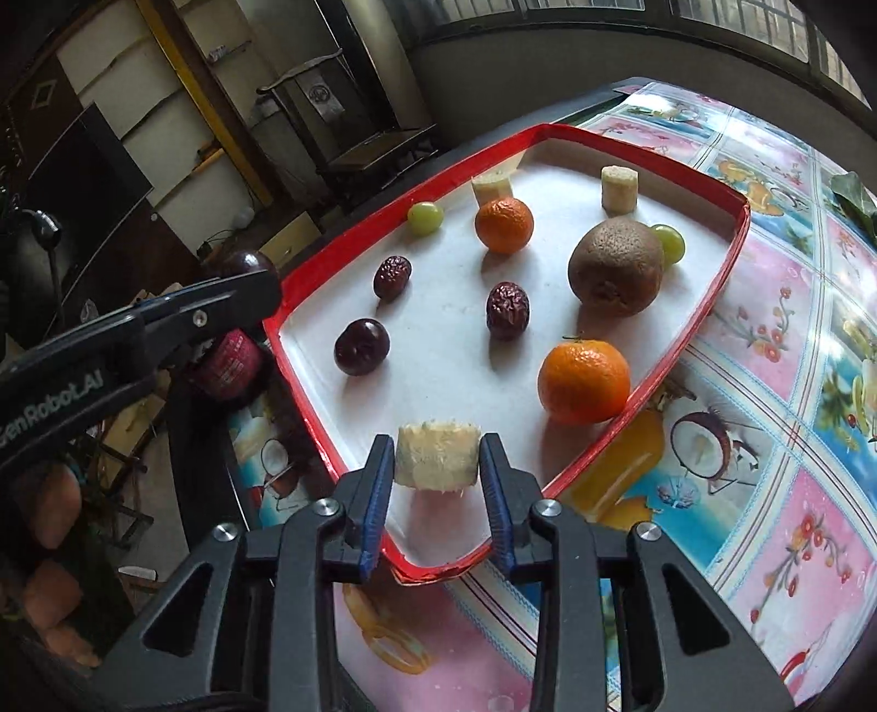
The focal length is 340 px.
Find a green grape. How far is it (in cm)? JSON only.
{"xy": [426, 217], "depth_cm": 22.5}
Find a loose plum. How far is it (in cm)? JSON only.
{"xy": [363, 347], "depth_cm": 16.4}
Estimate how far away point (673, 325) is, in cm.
14.0
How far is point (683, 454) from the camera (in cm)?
11.1
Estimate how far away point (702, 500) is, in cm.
9.7
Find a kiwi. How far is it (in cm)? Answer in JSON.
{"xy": [614, 265], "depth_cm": 12.6}
